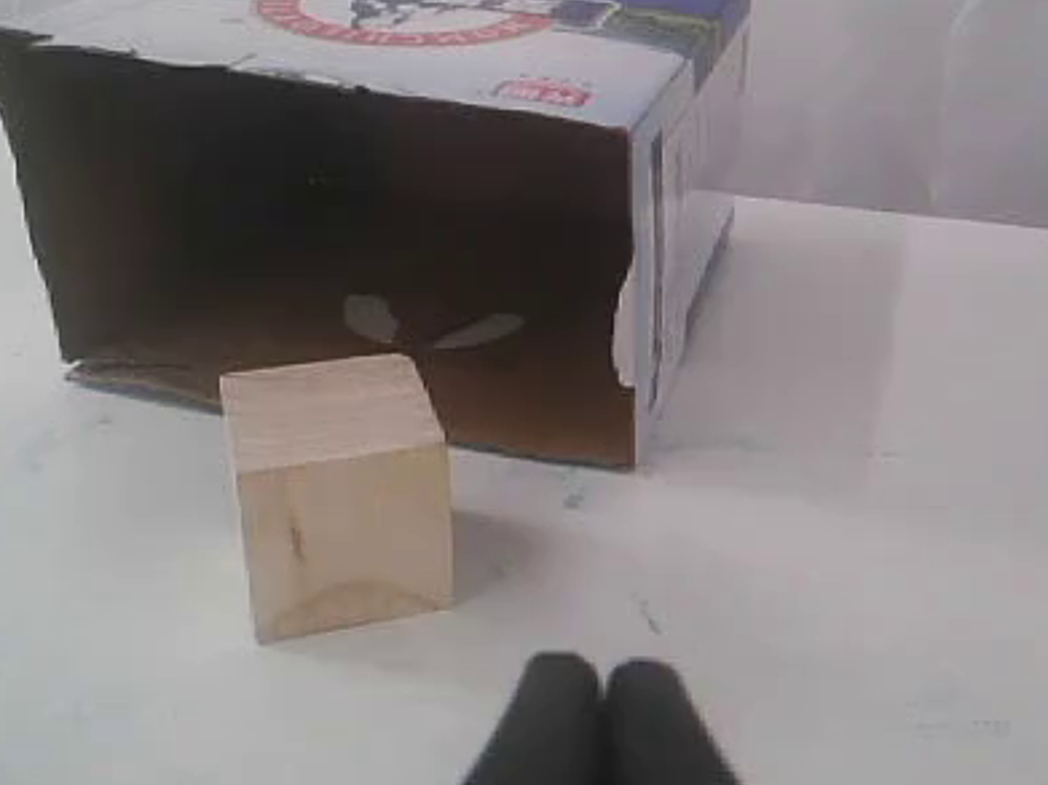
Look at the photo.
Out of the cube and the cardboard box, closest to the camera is the cube.
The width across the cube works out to 2.3 inches.
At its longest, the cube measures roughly 3.3 inches.
